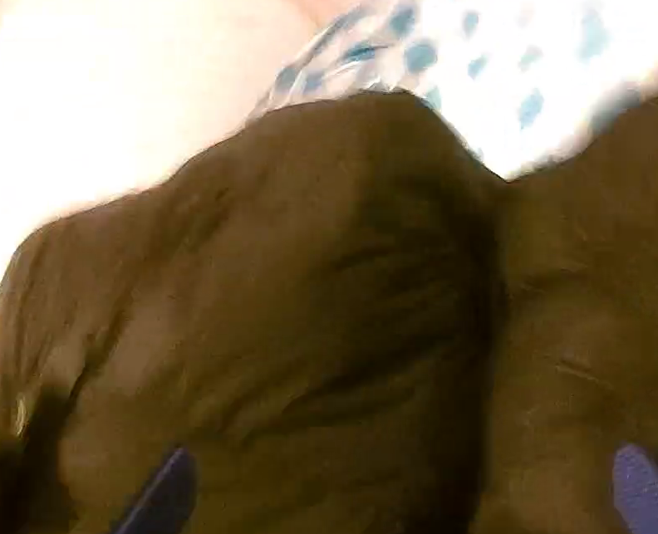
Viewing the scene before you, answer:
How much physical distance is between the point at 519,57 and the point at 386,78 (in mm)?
306

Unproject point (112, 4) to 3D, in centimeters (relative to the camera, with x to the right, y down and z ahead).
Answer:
(-67.6, -79.1, 130.5)

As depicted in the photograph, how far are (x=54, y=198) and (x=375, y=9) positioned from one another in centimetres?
83.6

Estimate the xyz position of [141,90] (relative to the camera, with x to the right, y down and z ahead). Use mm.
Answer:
(-516, -476, 1268)

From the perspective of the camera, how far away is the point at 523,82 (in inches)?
21.72

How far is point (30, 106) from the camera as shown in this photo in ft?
3.783

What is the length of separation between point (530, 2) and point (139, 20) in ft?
3.821

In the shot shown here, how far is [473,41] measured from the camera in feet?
2.413

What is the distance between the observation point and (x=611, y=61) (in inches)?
15.29

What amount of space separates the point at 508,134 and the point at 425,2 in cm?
43.5

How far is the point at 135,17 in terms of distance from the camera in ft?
4.323

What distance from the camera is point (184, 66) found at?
1.329 m

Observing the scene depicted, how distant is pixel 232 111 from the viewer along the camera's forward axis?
52.56 inches

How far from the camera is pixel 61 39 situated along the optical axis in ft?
4.038

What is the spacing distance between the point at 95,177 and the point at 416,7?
32.61 inches

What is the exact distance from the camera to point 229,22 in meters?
1.415

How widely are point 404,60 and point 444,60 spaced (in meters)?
0.080

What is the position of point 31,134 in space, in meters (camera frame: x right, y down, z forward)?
(-0.777, -0.347, 1.131)
